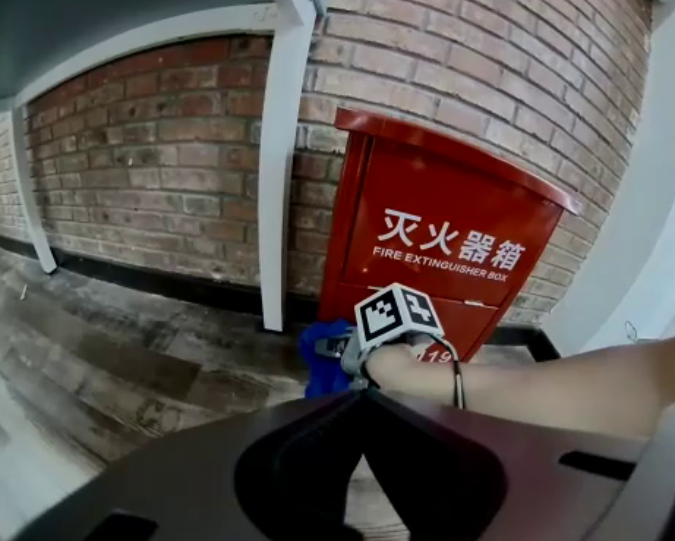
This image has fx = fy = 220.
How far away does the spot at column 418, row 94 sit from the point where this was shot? 36.7 centimeters.
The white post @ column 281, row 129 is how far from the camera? 35.8 centimeters.
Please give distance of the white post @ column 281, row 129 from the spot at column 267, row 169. 7.6 centimeters.
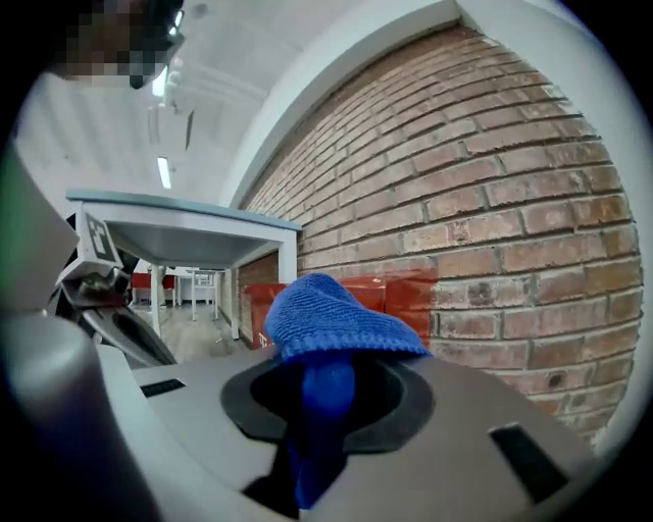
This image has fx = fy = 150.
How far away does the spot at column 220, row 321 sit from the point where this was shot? 183.3 centimeters.
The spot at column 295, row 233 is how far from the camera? 59.9 centimeters.
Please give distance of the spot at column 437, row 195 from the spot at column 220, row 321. 254.4 centimeters.
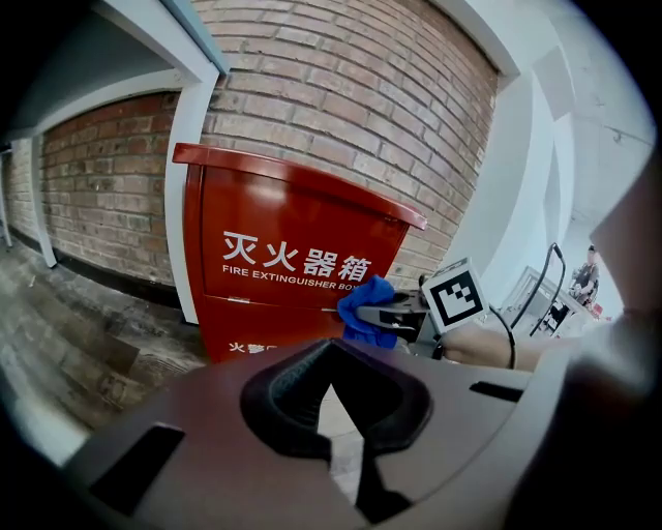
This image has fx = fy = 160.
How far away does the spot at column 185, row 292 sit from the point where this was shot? 36.5 centimeters.
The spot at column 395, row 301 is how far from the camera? 23.2 centimeters.
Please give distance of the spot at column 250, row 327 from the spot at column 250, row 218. 21.4 centimeters.
